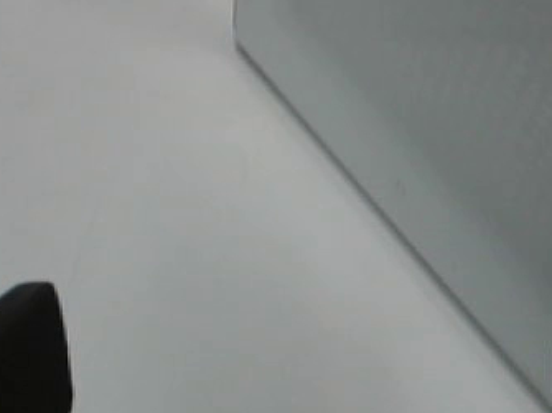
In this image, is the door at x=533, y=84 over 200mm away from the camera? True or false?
True
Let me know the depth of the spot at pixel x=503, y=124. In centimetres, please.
34.3cm
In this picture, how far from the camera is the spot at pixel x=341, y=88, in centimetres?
45.0cm
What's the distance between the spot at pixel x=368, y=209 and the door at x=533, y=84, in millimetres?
173mm
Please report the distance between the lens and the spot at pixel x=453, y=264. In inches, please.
16.6in
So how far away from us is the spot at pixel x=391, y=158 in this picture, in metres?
0.434m
